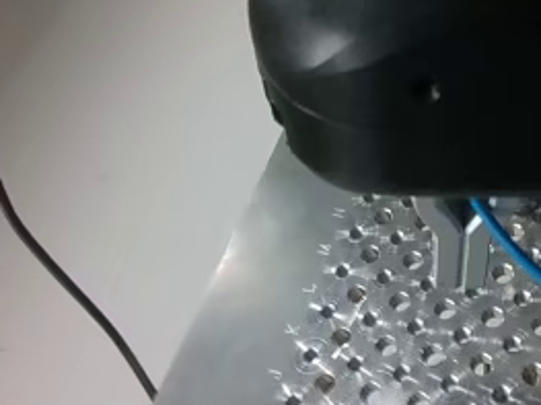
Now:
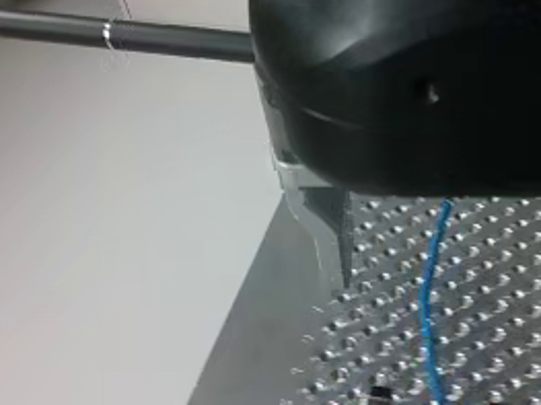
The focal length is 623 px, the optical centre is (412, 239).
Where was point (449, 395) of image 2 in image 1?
out of view
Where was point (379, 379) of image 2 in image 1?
hidden
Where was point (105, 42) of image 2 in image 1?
out of view
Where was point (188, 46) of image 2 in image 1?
out of view
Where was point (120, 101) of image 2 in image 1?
out of view
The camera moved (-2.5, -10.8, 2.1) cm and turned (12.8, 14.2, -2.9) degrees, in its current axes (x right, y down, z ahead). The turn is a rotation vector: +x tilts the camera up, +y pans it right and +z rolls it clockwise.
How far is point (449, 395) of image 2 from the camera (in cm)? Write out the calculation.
In image 1: out of view, so can't triangulate
Depth by eye ≈ 32.3 cm
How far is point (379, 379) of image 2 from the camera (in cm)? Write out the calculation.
In image 1: hidden, so can't triangulate
Depth by eye ≈ 32.6 cm
